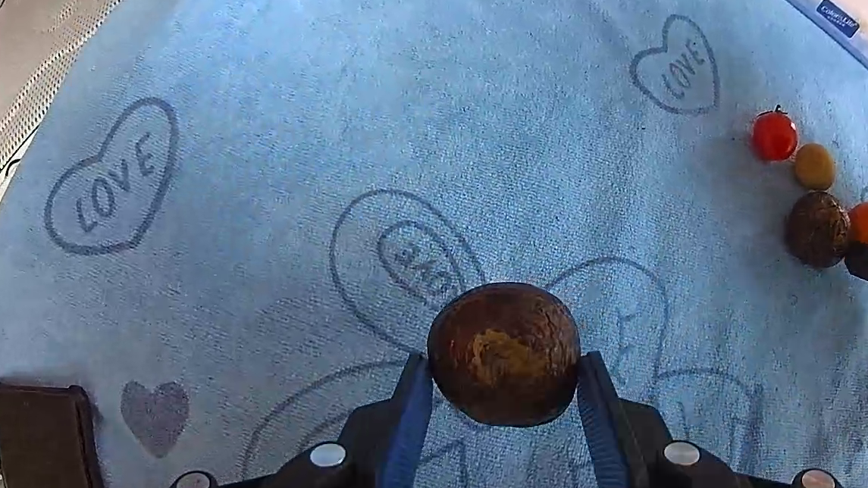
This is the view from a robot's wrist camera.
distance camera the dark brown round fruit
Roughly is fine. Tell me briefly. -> Depth: 0.11 m.
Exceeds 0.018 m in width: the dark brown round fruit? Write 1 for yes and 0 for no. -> 1
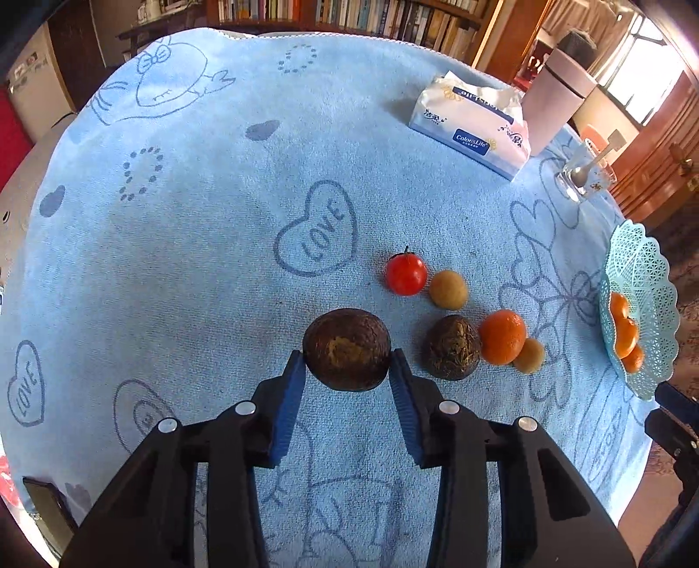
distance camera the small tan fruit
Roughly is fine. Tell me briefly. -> Depth: 0.16 m.
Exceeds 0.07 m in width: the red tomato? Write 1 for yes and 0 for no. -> 0
